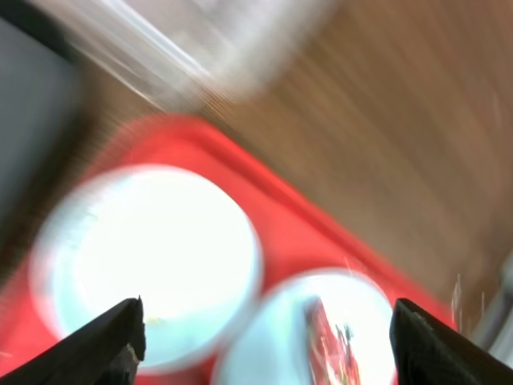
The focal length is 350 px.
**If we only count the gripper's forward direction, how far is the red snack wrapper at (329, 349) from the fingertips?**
15.4 cm

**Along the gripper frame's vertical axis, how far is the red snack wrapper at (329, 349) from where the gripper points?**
19.9 cm down

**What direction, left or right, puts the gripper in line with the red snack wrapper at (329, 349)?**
right

